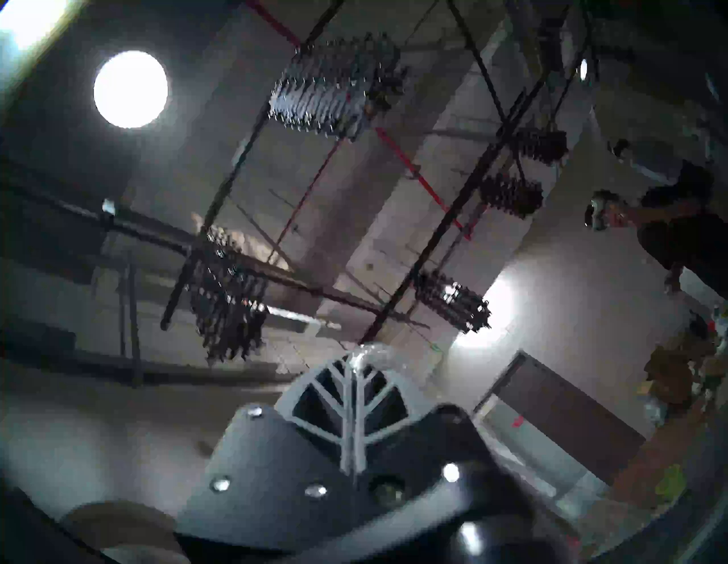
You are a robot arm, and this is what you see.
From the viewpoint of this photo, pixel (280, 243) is 3451 mm away.
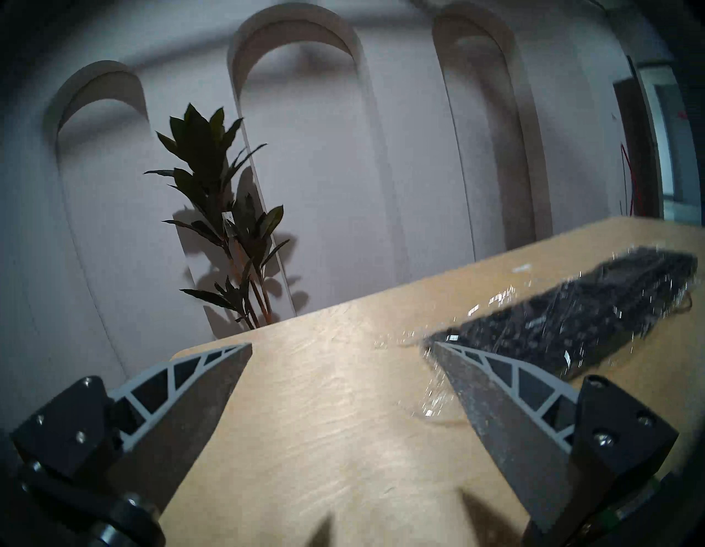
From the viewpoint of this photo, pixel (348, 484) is 171 mm away.
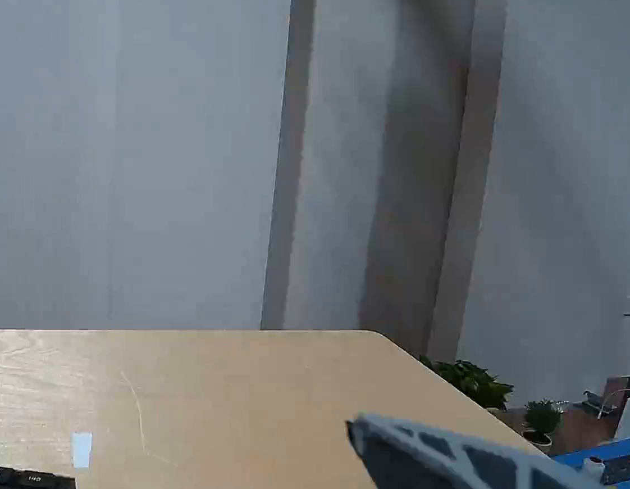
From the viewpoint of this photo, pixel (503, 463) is 84 mm away.
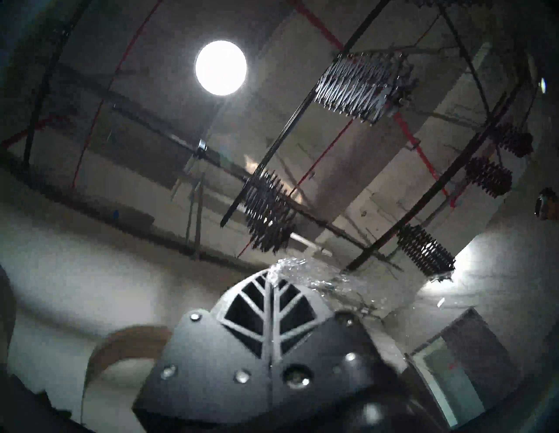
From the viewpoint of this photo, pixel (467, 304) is 3140 mm away.
